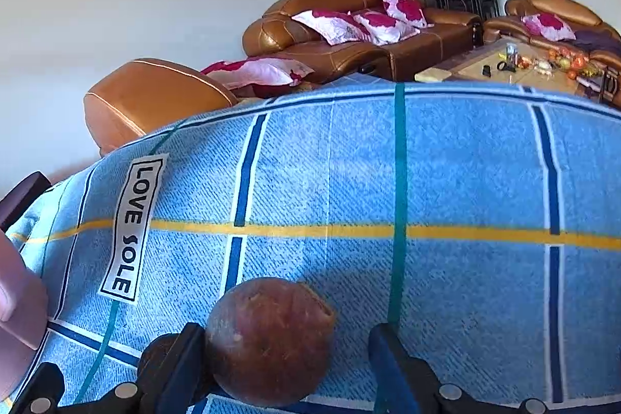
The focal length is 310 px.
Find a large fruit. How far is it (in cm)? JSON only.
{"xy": [269, 342], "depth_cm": 9.8}
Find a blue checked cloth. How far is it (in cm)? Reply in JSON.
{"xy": [461, 181], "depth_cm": 12.5}
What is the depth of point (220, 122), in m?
0.188
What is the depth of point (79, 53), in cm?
132.8
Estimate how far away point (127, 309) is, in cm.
16.9
